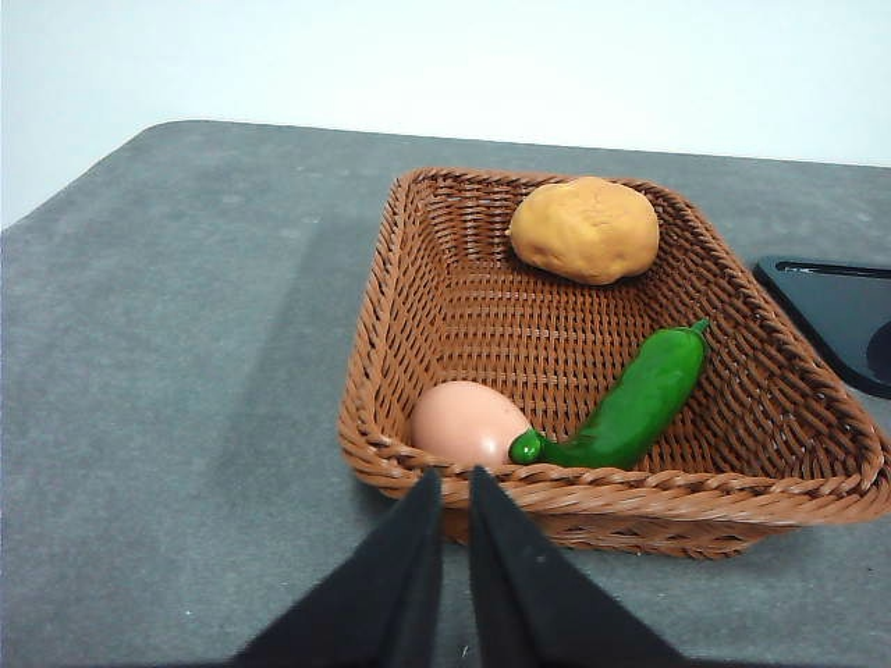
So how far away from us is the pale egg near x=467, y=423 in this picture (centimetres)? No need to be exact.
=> 24 cm
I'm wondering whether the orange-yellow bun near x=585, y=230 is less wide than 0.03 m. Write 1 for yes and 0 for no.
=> 0
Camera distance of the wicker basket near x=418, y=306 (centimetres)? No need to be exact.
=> 33 cm
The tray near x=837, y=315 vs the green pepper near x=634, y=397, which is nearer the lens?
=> The green pepper
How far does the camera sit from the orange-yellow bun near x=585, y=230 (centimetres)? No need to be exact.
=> 38 cm
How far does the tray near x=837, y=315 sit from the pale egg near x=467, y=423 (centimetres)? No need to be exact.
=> 32 cm
